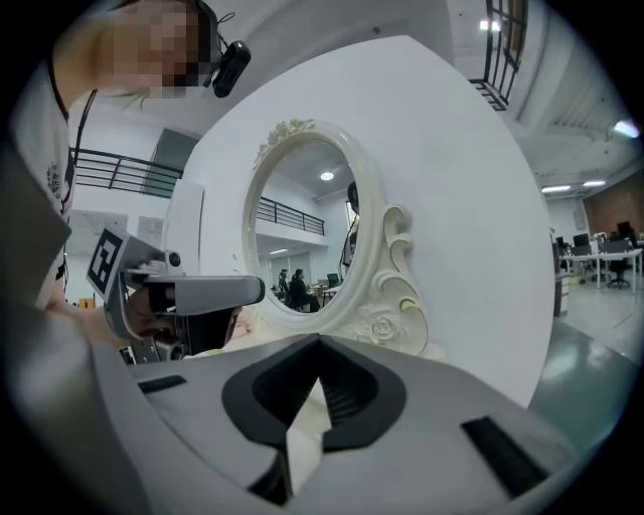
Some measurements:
> Taking depth into account, what's the distance between the spot at pixel 392,335 and the spot at pixel 375,145? Use a full sentence.
From the spot at pixel 392,335 to the spot at pixel 375,145 it is 42.2 cm.
> Say the depth of the spot at pixel 392,335. Use a full sentence.
The spot at pixel 392,335 sits 25.1 cm from the camera.
> Is the spot at pixel 363,209 nearer than 12 cm to the camera or not? (Y/N)
N
> Measure how far the spot at pixel 247,259 and the spot at pixel 363,209 are from each other. Use a full sentence.
The vector from the spot at pixel 247,259 to the spot at pixel 363,209 has a length of 44.5 cm.
> distance from camera to the spot at pixel 247,259? Use a full sentence.
The range from the camera to the spot at pixel 247,259 is 52.9 cm.
